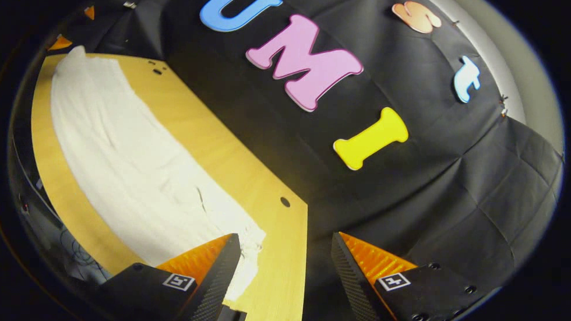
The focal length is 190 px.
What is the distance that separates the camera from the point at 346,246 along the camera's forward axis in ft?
0.386

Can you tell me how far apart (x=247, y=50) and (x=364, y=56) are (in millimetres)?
442

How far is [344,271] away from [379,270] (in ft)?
0.090

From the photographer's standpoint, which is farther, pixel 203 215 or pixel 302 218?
pixel 302 218

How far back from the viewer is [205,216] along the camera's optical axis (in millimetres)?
363

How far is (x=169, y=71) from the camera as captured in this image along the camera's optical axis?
70.7 cm

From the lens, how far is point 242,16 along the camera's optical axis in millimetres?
517

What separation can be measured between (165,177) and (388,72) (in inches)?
31.01

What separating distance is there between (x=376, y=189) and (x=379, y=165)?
0.135 metres

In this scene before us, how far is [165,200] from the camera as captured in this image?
30.3 centimetres

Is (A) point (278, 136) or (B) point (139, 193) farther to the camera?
(A) point (278, 136)

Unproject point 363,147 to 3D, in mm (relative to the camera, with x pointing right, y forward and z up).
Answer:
(306, 681, 55)

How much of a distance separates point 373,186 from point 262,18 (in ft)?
3.015

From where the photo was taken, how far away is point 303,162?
0.774 m

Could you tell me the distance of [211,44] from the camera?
60.1 centimetres

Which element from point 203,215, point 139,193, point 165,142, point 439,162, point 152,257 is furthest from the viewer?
point 439,162

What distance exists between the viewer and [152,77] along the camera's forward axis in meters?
0.589

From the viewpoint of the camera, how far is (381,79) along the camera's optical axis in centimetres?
55.8

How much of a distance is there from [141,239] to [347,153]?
0.711 m

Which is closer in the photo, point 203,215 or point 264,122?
point 203,215

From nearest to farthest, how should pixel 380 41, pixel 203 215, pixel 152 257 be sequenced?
pixel 152 257 < pixel 203 215 < pixel 380 41

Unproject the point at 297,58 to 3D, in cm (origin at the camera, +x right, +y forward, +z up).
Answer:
(4.5, 58.1, 41.8)

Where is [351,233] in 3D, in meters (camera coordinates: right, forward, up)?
(0.300, 0.750, -0.379)
